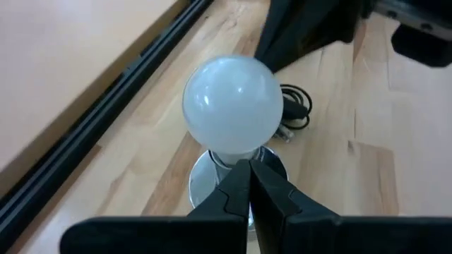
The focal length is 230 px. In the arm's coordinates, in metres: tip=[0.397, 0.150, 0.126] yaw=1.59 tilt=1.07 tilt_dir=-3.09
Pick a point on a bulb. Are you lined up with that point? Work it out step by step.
Bulb: pixel (233, 106)
Spot straight below the gripper: (250, 241)
Error right in the picture: about -0.006 m
Error up in the picture: about 0.026 m
Picture right, in the arm's axes = (cos(yaw), sin(yaw)) = (cos(1.59), sin(1.59)) = (-0.019, 1.000)
Picture up, in the arm's axes = (-sin(yaw), cos(yaw)) = (-1.000, -0.019)
Move = error right * picture right + error up * picture up = -0.006 * (-0.019, 1.000) + 0.026 * (-1.000, -0.019) = (-0.026, -0.006) m
Goal = tip + move = (0.397, 0.150) + (-0.026, -0.006) = (0.371, 0.144) m
Distance to move = sqrt((-0.026)^2 + (-0.006)^2) = 0.027 m
Lined up (within 0.02 m)? 0.027 >= 0.02, so no
